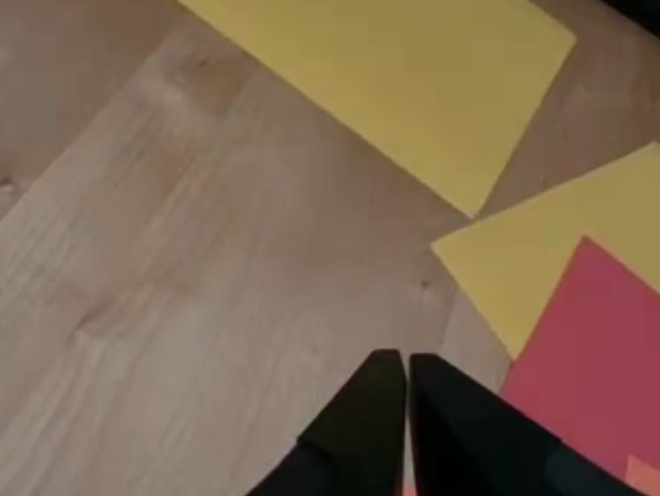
* **camera range to the spot at (53, 328):** 9.4 inches
* **range delta the spot at (650, 254) minus the spot at (206, 187):** 3.8 inches
* **camera proximity the spot at (143, 250) vs the spot at (262, 100):** The spot at (143, 250)
* **the spot at (178, 356) z distance from camera:** 9.9 inches
* **est. distance the spot at (226, 395) to the spot at (650, 254):** 10.5 inches
* **line length the spot at (53, 328) to the spot at (178, 356):** 1.7 inches
* **the spot at (226, 395) camera distance:** 9.8 inches
* **the spot at (206, 187) → the spot at (262, 100) length:** 2.6 inches
